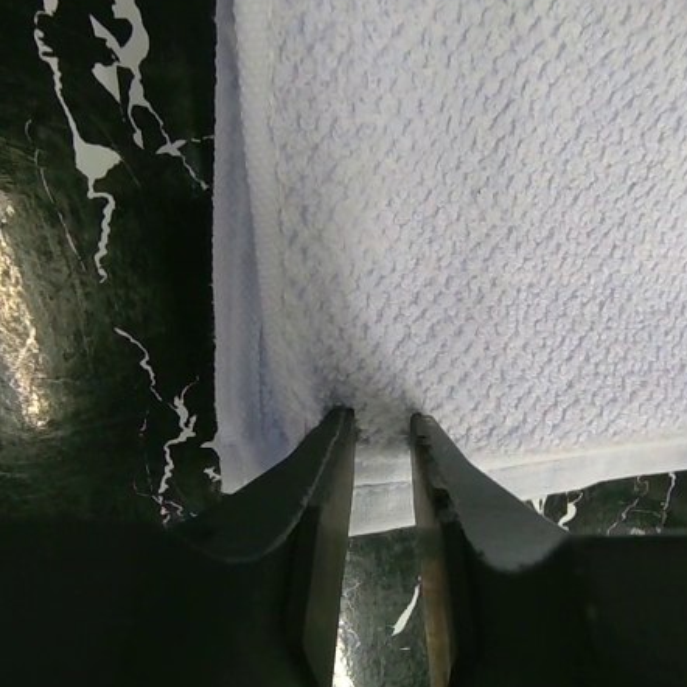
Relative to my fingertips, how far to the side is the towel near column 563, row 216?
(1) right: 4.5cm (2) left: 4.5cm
(1) right: 4.5cm
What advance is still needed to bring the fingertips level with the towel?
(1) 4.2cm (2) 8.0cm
(1) 4.2cm
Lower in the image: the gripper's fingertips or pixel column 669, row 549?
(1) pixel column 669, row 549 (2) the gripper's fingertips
(1) pixel column 669, row 549
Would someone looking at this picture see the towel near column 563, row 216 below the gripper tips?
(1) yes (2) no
(2) no
